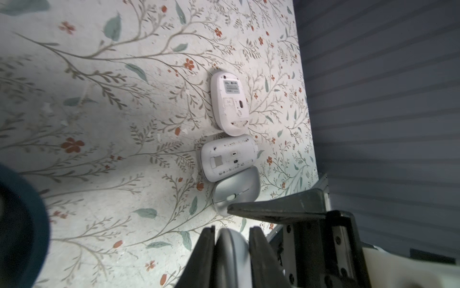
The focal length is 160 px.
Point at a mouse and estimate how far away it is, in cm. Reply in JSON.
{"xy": [230, 108], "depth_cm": 24.3}
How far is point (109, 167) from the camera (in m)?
0.163
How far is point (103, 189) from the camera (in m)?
0.159
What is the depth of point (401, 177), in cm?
45.4
